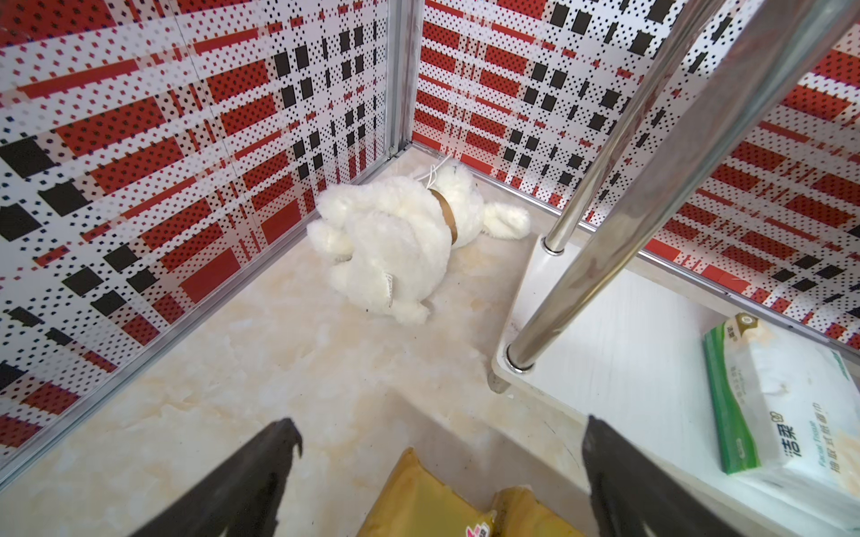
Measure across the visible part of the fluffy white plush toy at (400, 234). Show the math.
Actual size ≈ 21.5 cm
Edges: (335, 289), (471, 174)
Size in the image = √((471 - 335)² + (289 - 174)²) = 178 px
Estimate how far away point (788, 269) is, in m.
0.479
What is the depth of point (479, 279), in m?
0.419
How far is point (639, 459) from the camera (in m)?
0.073
